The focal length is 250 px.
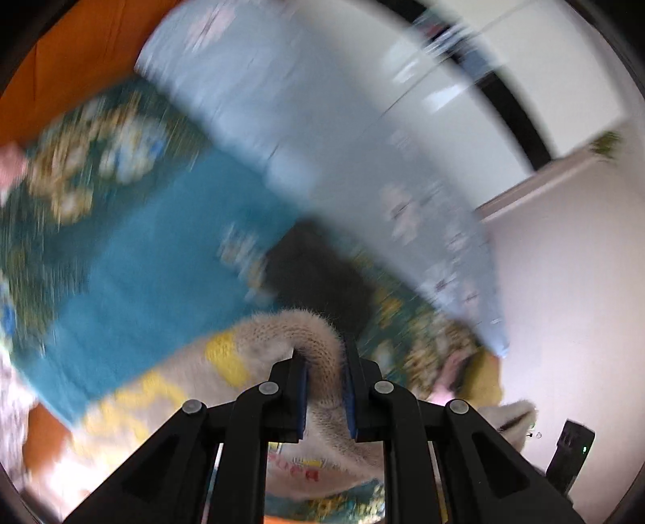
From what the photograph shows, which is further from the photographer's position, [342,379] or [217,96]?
[217,96]

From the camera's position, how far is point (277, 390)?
0.234 feet

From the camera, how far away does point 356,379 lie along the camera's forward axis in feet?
0.261

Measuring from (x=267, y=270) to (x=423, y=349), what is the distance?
0.514 meters

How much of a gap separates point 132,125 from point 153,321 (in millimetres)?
499

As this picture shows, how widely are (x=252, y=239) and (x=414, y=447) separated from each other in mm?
522

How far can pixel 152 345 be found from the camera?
33.9cm

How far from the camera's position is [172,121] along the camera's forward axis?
0.477 metres

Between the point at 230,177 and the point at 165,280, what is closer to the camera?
the point at 165,280

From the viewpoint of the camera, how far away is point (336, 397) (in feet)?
0.300

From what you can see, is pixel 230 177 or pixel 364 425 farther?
pixel 230 177

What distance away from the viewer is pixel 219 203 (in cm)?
50.5

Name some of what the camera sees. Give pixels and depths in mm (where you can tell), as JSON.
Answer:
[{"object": "long light-blue floral pillow", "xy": [290, 121]}, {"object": "dark folded garment", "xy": [315, 278]}, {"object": "teal floral blanket", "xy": [133, 250], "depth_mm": 370}]

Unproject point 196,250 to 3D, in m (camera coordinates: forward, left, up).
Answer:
(0.446, 0.242, 0.042)

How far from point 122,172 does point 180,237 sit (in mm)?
224

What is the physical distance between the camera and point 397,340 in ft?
2.087

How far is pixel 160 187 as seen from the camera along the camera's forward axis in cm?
43.2

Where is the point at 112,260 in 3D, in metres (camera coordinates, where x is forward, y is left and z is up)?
(0.340, 0.381, 0.020)
